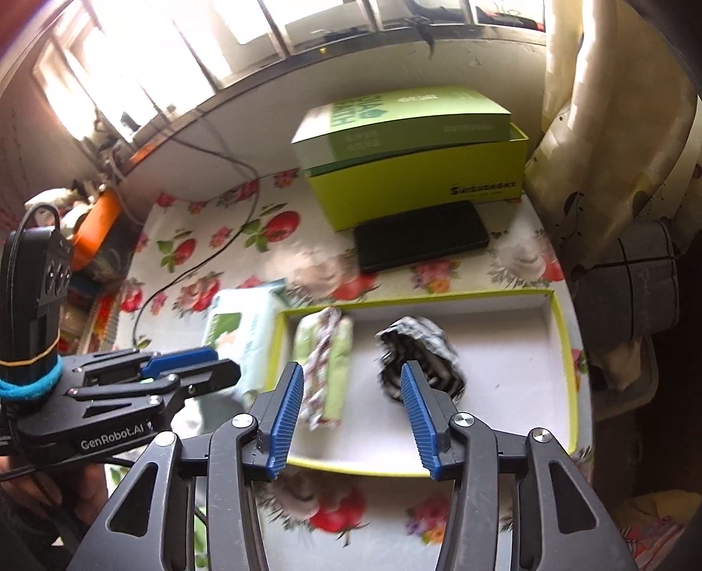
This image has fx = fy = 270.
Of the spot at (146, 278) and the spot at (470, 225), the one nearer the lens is the spot at (470, 225).
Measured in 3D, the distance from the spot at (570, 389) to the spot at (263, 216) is 49 cm.
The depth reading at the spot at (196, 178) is 48 cm.
